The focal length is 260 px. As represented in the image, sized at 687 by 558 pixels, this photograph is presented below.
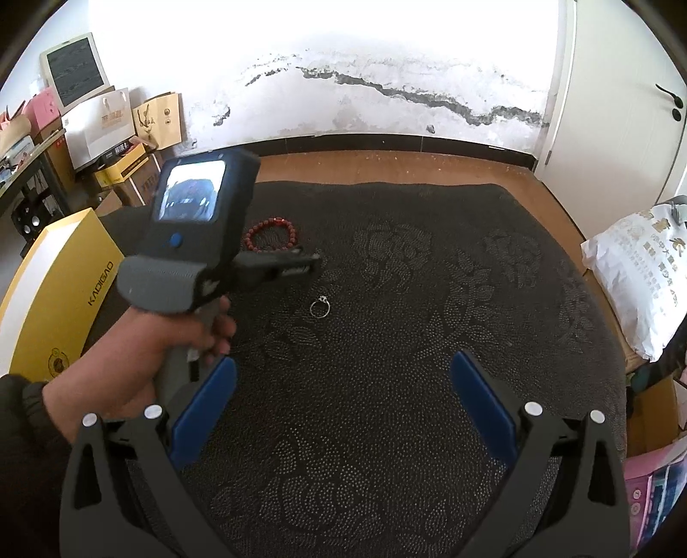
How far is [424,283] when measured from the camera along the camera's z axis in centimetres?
25.8

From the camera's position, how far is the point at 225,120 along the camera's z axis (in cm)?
122.6

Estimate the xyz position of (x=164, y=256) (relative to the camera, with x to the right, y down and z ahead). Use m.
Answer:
(-0.121, -0.017, 0.147)

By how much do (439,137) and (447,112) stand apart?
16.9cm

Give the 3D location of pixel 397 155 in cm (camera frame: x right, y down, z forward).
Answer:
(29.5, -71.1, 134.7)

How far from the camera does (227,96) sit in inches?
43.38

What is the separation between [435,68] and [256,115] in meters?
1.012

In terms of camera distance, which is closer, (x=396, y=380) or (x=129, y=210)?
(x=396, y=380)

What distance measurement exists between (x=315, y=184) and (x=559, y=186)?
1.526 m

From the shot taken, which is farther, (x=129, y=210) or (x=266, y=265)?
(x=129, y=210)

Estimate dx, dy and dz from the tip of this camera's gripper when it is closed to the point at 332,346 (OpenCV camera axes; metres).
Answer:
(-0.012, 0.019, 0.091)

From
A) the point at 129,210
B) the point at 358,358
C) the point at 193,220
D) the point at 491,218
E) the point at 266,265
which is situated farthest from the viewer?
the point at 129,210

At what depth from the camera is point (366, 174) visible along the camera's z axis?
4.017ft

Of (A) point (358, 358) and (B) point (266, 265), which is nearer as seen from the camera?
(B) point (266, 265)

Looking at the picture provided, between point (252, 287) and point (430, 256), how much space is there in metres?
0.192

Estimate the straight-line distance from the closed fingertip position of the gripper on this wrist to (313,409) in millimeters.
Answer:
89

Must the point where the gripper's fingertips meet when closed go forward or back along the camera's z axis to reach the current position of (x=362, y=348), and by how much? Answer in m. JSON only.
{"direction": "forward", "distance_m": 0.089}

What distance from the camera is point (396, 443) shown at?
16.7 cm

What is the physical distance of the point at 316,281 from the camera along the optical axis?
0.264 m

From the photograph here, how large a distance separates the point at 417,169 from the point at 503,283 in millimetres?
1179

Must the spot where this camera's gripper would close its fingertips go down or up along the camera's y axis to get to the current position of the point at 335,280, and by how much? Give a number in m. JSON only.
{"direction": "up", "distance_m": 0.038}

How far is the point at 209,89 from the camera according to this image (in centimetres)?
104.7

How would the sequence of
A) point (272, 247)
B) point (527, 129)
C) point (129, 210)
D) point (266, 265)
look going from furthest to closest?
1. point (527, 129)
2. point (129, 210)
3. point (272, 247)
4. point (266, 265)

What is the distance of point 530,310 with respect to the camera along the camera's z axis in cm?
22.9

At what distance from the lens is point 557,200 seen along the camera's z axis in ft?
3.708

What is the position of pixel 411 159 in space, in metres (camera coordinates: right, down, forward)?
(0.371, -0.679, 1.321)

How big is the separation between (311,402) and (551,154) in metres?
1.757
